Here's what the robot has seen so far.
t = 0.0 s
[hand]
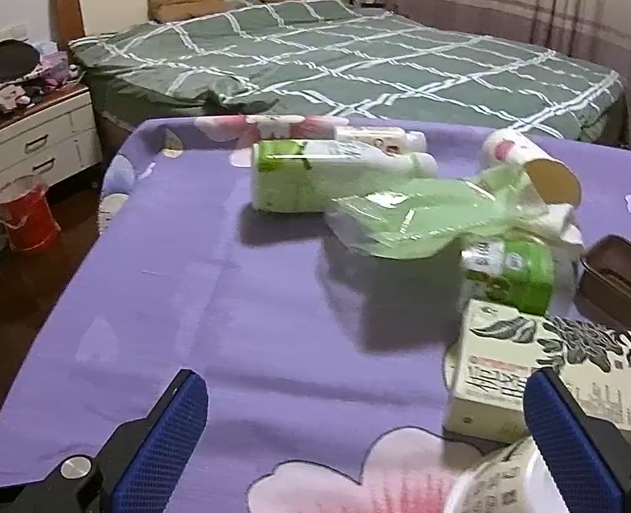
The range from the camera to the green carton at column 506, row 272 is 9.2 inches.
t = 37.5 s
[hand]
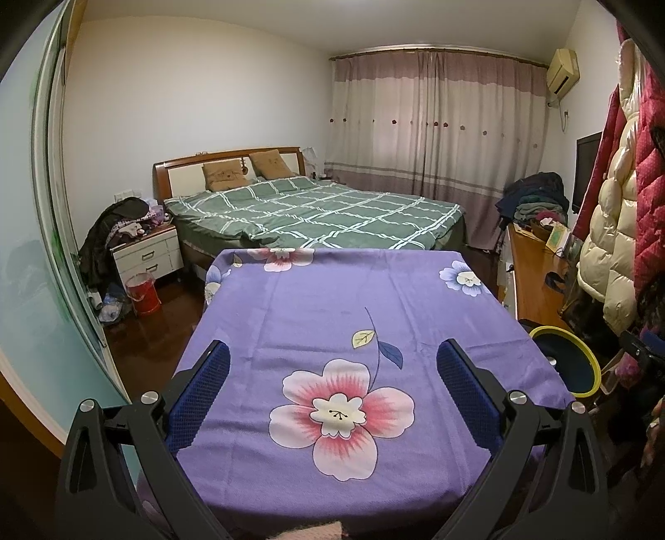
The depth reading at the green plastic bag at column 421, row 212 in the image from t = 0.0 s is 11.2 inches.
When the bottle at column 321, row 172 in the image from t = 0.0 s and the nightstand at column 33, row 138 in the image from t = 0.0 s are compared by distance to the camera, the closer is the bottle.
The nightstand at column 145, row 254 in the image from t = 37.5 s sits 63.3 inches from the camera.
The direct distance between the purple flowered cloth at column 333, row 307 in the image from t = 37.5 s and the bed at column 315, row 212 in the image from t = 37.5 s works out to 56.3 inches.
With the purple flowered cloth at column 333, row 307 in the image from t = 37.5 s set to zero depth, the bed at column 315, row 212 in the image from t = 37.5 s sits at 52.6 inches.
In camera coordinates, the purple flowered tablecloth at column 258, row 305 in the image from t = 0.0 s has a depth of 11.1 inches.
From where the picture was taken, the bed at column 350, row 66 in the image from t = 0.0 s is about 56.6 inches away.
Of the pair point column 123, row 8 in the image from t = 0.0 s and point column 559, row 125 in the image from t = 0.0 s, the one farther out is point column 123, row 8 in the image from t = 0.0 s.
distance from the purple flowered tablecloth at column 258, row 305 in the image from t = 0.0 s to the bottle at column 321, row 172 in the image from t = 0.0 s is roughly 4.6 inches
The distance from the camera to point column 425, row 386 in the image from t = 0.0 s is 9.0 inches.
